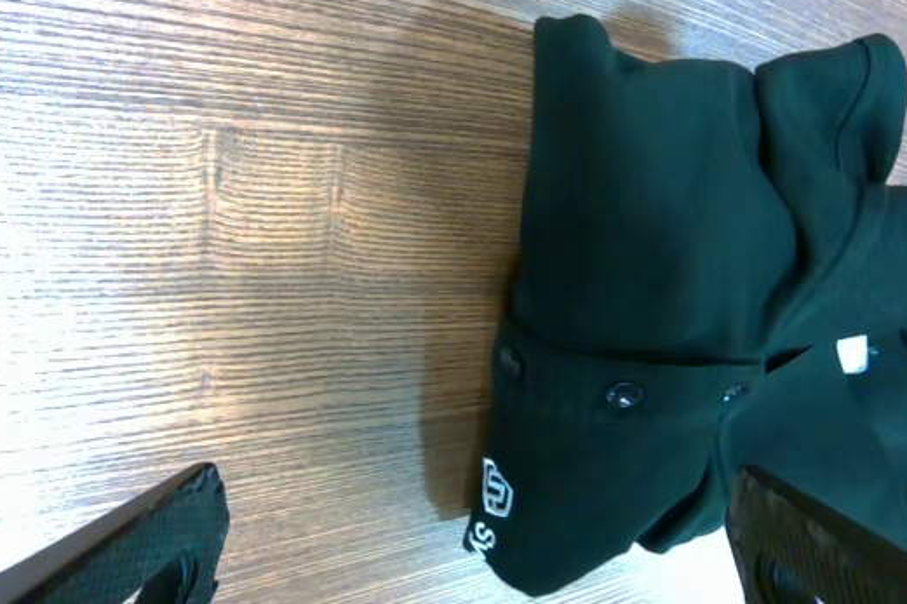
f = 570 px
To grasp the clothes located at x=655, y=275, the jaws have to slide right.
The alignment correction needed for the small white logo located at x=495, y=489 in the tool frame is 0.6 centimetres right and 9.0 centimetres down.
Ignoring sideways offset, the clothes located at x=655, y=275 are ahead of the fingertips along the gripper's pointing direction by 8.5 centimetres.
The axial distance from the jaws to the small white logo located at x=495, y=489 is 8.9 centimetres.
